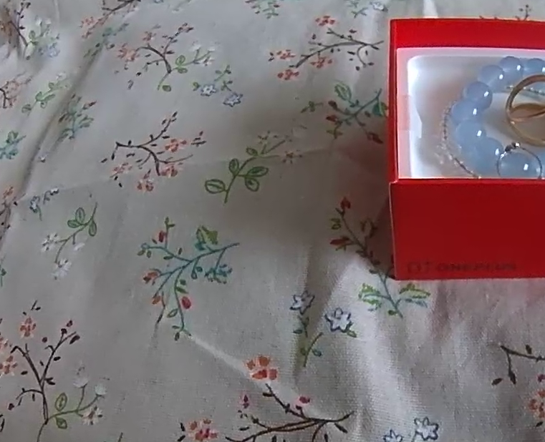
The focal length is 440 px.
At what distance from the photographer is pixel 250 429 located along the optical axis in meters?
0.172

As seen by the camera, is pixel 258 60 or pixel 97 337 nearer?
pixel 97 337

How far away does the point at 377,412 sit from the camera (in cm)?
16.6

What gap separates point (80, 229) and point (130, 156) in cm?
4.6

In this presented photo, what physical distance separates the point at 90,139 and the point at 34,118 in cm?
9.9

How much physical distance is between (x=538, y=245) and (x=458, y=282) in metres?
0.035

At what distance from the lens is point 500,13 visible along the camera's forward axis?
27.3 cm

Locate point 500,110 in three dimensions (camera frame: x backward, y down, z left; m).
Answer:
(-0.186, -0.045, -0.085)

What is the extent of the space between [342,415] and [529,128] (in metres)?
0.126

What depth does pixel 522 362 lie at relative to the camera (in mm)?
164

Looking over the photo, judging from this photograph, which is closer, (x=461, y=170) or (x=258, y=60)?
(x=461, y=170)

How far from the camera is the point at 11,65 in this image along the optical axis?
42.7 centimetres

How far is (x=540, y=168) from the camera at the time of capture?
166 millimetres

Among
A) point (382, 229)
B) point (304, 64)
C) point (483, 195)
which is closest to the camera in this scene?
point (483, 195)

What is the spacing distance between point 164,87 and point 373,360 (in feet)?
0.661

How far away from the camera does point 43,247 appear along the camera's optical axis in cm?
25.5

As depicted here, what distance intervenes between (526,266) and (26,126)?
33.8 centimetres

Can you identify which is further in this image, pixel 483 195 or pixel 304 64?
pixel 304 64

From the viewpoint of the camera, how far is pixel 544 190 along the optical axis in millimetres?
144

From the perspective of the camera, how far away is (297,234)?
0.693 ft

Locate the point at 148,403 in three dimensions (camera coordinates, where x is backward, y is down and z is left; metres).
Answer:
(-0.187, 0.066, 0.049)

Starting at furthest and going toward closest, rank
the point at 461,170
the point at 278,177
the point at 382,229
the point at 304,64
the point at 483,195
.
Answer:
1. the point at 304,64
2. the point at 278,177
3. the point at 382,229
4. the point at 461,170
5. the point at 483,195

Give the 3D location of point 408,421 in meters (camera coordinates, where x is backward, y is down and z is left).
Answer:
(-0.163, 0.068, -0.044)
